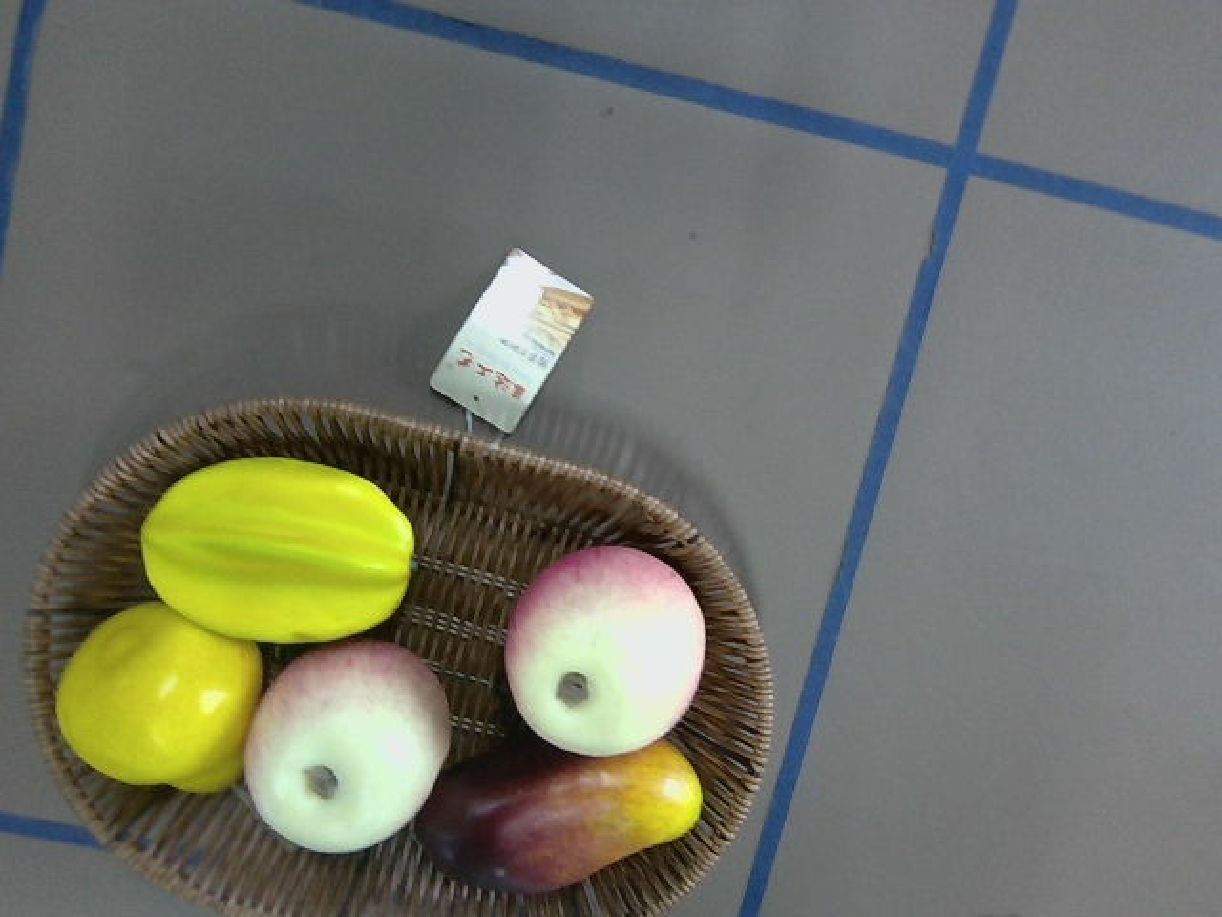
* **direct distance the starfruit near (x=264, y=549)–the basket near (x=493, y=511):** 9.9 cm.
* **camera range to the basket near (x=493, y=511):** 39.4 cm.
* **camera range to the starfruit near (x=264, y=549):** 33.4 cm.
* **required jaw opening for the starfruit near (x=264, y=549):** 10.0 cm.
